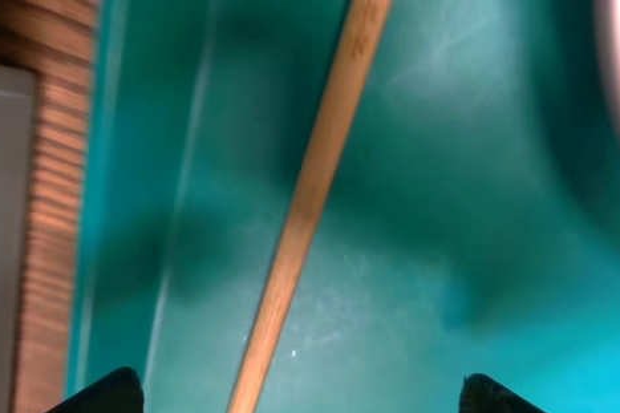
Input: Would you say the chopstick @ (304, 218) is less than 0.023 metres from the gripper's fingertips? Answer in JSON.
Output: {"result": false}
